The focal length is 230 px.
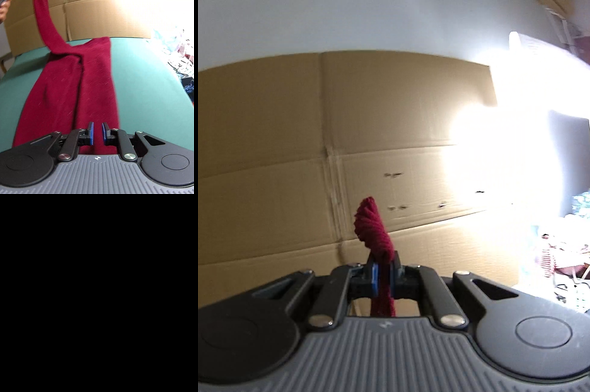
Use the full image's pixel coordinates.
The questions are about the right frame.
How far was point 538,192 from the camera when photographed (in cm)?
81.2

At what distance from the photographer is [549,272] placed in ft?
2.295

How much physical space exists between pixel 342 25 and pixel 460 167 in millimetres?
449

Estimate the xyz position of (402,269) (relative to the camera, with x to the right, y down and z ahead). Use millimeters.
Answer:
(4, 34, 101)

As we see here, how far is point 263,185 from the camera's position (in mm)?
374

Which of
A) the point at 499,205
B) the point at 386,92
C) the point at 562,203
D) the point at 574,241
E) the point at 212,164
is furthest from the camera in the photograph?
the point at 562,203

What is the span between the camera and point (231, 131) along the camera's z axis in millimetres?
343

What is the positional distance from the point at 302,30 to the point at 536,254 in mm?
1064

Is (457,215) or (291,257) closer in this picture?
(291,257)

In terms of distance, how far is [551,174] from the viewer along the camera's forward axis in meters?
0.856

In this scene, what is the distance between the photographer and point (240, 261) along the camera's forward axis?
350mm

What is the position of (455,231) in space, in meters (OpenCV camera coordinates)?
(0.143, 0.083, 0.507)

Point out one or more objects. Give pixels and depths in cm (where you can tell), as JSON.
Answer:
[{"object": "cardboard", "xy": [245, 150], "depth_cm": 35.8}, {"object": "red knit sleeve", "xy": [373, 229]}]

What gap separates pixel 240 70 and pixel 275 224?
0.341 metres

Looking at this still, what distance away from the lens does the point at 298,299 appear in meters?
0.068

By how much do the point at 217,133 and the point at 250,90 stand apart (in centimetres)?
11.1

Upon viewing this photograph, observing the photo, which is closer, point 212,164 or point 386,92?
point 212,164

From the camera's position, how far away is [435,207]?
0.494 m
